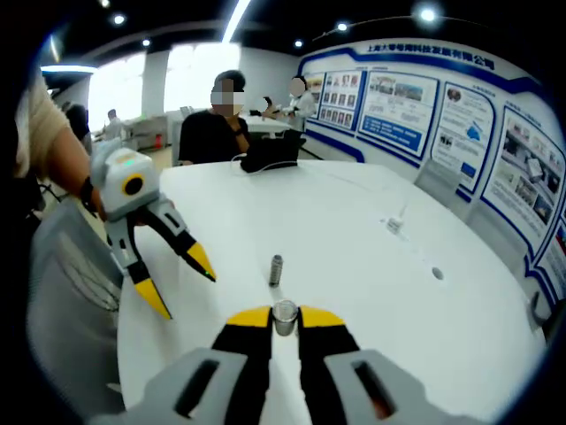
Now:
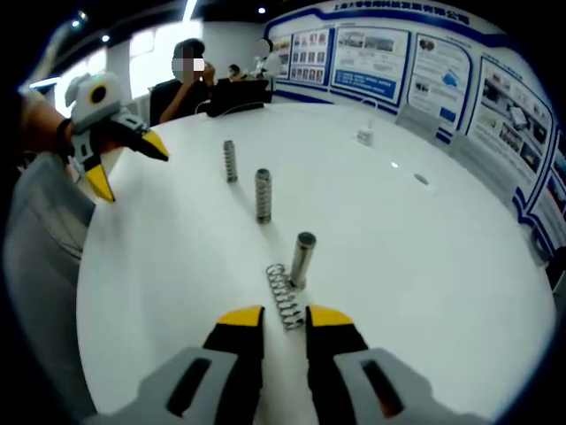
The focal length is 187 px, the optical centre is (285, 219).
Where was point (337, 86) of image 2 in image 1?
[364, 133]
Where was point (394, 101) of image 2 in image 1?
[418, 154]
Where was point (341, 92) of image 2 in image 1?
[368, 139]
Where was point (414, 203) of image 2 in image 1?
[425, 305]
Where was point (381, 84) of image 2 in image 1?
[407, 135]
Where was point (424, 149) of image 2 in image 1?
[445, 223]
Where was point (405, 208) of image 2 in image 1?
[416, 313]
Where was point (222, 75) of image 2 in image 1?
[253, 105]
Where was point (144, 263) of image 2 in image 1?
hidden
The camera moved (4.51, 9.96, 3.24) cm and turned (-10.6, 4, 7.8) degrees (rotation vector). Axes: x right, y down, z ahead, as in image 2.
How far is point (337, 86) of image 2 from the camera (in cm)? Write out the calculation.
Match in image 1: (364, 133)
Lens distortion: too large to triangulate
Estimated depth ≈ 216.3 cm
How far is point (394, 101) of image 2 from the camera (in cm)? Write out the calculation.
Match in image 1: (418, 154)
Lens distortion: too large to triangulate
Estimated depth ≈ 156.0 cm
